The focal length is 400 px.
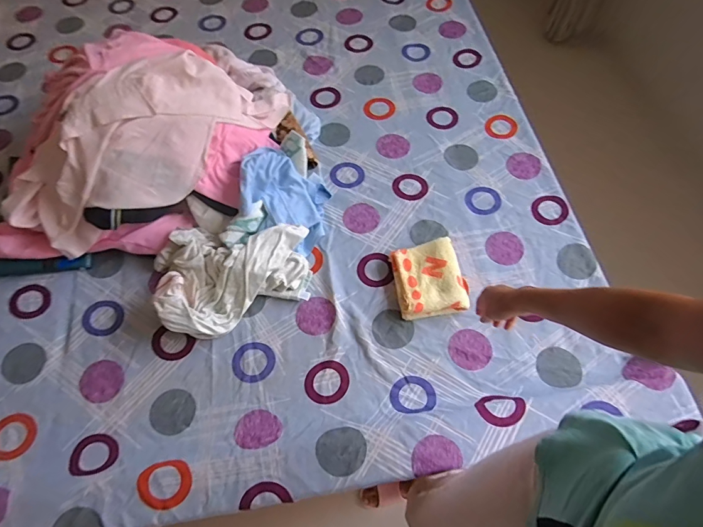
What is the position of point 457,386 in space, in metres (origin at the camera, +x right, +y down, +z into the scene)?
(0.224, 0.261, 0.840)

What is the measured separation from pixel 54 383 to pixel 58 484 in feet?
0.691

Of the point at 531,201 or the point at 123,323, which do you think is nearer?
the point at 123,323

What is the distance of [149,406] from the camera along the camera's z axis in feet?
2.739

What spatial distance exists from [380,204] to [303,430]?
57.7 centimetres

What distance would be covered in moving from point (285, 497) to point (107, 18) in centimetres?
155.8

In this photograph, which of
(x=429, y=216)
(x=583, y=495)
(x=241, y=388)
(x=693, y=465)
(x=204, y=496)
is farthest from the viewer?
(x=429, y=216)

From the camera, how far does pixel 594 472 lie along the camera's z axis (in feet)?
1.279

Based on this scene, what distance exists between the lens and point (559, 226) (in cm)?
100.0

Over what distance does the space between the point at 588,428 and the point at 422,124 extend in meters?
0.921

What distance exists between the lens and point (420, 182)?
1.068 m

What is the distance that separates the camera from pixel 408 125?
115.1 cm

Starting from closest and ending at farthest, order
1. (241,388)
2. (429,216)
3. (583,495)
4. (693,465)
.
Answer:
1. (693,465)
2. (583,495)
3. (241,388)
4. (429,216)

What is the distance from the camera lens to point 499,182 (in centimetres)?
106.6

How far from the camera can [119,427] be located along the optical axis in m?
0.815

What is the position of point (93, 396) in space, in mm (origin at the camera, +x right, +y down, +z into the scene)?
(-547, 283, 841)

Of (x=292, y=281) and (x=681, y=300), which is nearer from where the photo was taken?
(x=681, y=300)

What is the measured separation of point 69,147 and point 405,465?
919 mm

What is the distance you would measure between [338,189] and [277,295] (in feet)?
1.100

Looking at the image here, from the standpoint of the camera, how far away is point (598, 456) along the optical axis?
401mm

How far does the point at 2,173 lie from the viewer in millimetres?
1088

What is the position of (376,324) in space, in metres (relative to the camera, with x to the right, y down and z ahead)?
(0.058, 0.140, 0.909)

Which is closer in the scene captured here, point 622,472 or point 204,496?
point 622,472
